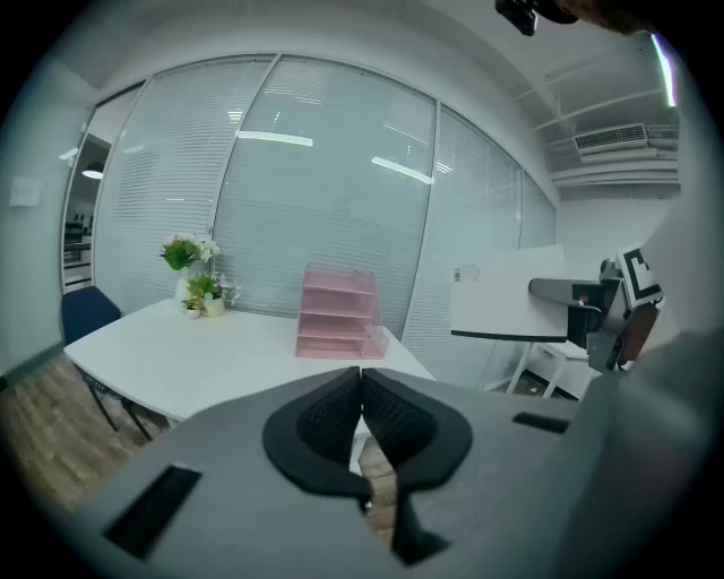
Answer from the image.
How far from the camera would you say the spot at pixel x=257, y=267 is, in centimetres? 74.8 cm.
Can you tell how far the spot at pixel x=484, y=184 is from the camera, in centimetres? 104.9 cm.
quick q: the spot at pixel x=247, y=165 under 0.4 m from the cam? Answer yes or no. No.
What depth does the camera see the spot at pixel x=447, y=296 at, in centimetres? 106.8 cm.
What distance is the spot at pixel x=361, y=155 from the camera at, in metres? 0.779 m.
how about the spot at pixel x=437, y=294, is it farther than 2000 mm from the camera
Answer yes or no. No.
